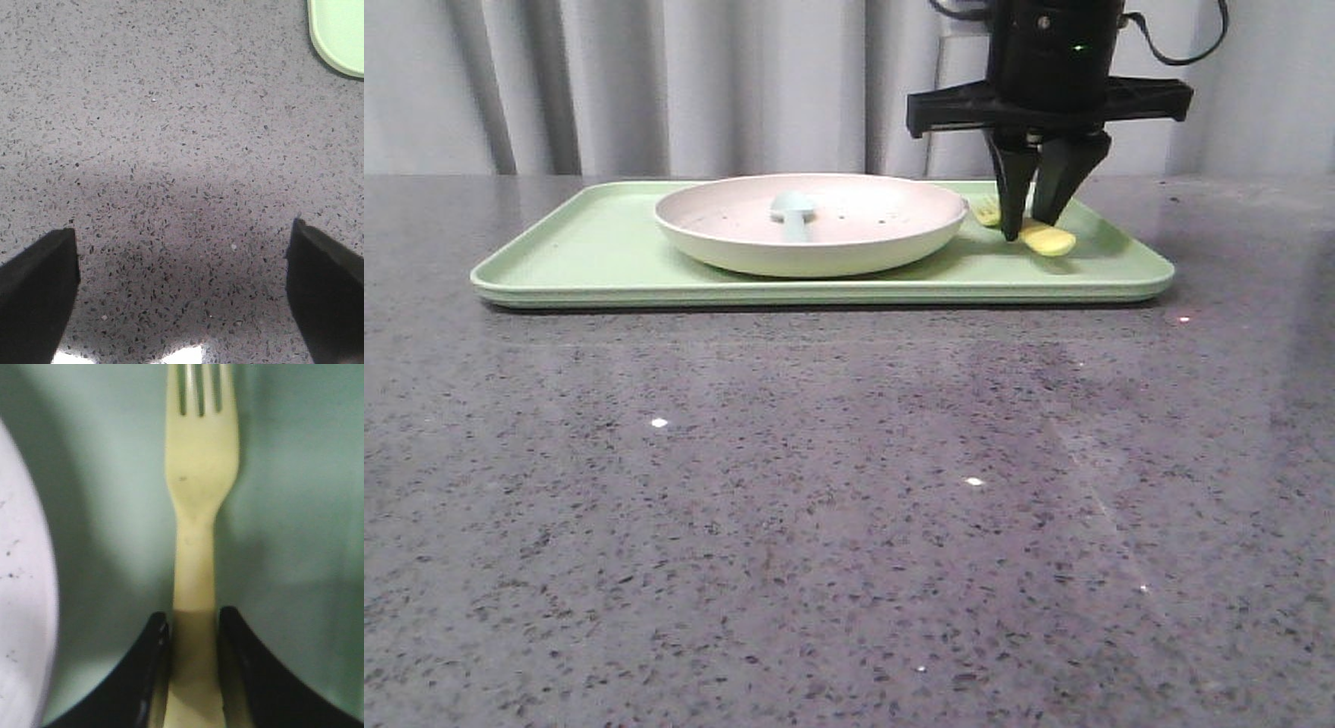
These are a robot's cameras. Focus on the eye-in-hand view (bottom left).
1. What distance lies between the yellow fork @ (196,509) and the tips of the gripper in m? Answer in JSON.
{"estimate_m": 0.041}
